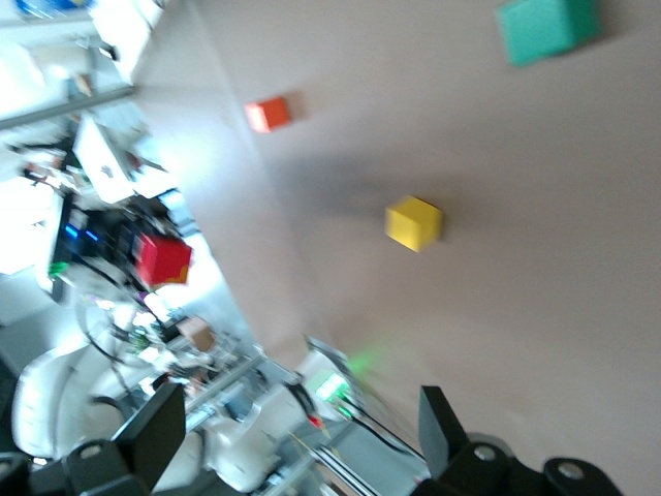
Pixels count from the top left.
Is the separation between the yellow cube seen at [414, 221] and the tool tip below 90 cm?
yes

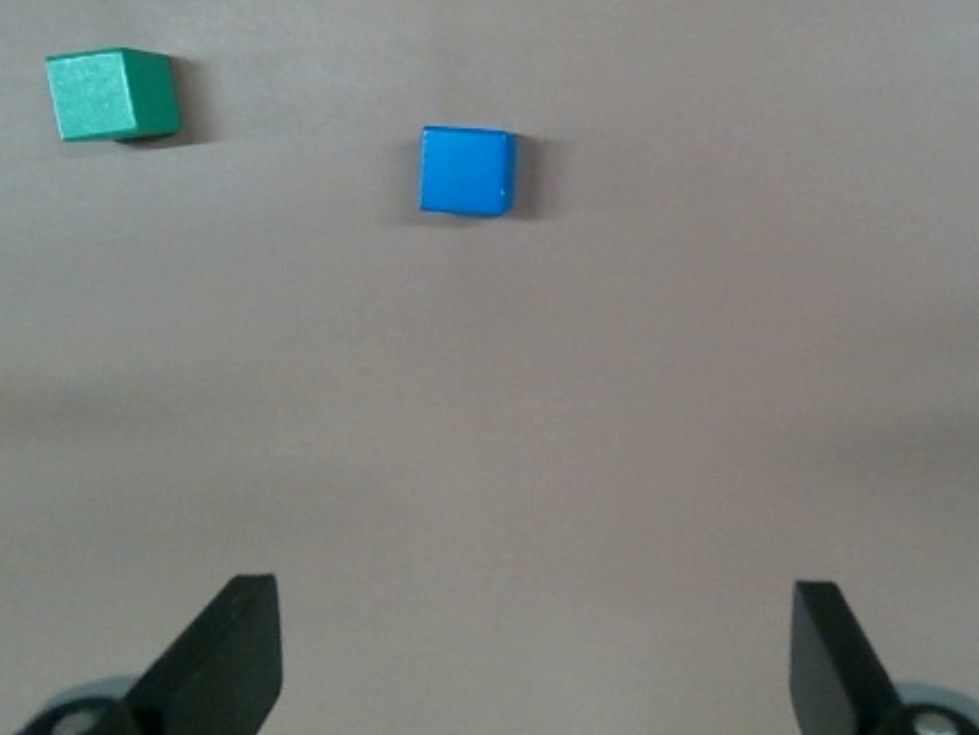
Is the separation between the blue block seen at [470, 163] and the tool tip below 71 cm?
yes

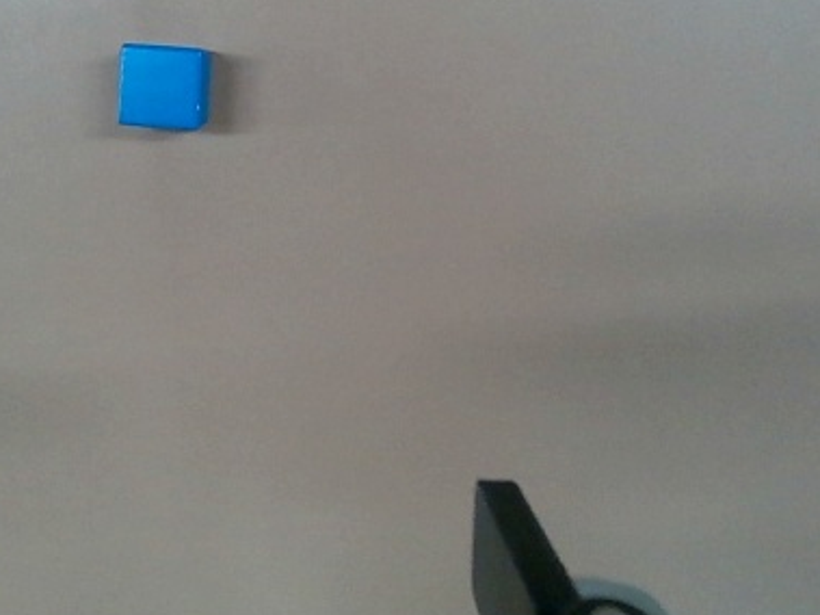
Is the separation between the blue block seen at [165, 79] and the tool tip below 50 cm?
yes

